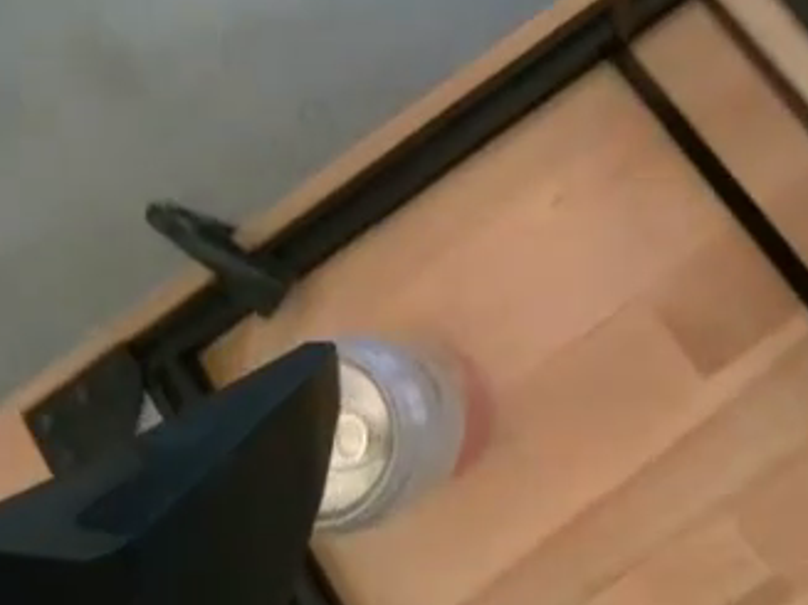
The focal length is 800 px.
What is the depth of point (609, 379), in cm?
35.7
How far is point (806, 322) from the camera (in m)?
0.349
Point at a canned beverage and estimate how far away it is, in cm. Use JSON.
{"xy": [404, 398], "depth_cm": 25.5}
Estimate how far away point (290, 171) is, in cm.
116.4
